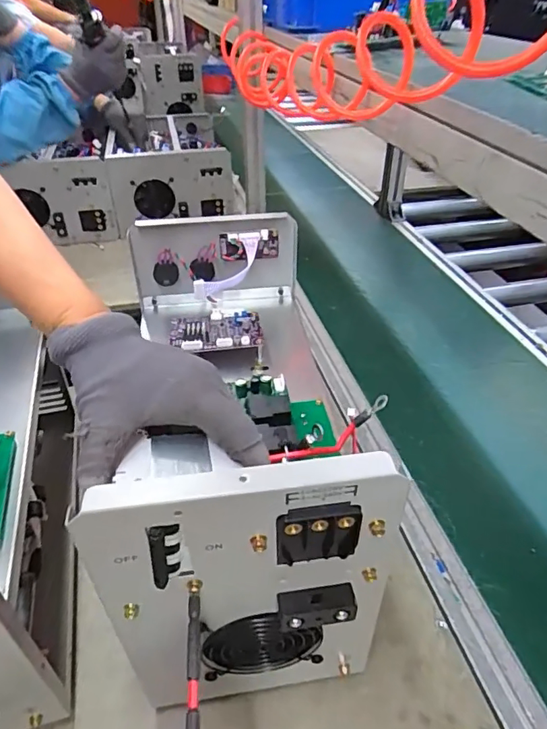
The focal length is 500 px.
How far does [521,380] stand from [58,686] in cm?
67.0

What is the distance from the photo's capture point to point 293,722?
0.411 m

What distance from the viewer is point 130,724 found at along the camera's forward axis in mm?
409

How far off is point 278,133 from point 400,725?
1766mm

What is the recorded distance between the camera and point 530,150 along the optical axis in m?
0.337

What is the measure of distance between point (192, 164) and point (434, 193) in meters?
0.704

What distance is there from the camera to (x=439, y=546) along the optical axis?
1.759ft

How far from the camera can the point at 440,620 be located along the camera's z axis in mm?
475

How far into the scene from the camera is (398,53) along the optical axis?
0.637 meters

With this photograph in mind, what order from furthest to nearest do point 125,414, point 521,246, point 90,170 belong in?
point 521,246, point 90,170, point 125,414

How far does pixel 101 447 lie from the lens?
0.943ft

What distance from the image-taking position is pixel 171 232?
20.86 inches

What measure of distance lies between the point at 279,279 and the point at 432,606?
382 mm

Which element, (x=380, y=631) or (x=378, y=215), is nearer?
(x=380, y=631)

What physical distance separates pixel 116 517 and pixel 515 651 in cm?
40.2

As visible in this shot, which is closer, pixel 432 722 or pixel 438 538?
pixel 432 722

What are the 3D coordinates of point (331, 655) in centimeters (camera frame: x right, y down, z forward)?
(4.8, 23.9, 40.9)

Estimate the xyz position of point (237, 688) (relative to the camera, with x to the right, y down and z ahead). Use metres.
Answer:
(-0.030, 0.266, 0.409)

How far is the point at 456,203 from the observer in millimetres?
1315

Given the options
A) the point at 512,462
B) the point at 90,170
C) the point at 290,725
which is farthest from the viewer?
the point at 90,170

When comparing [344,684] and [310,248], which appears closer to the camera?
[344,684]

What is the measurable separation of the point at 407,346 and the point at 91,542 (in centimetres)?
63.3

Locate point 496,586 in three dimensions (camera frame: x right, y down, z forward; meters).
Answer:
(0.227, 0.225, 0.504)
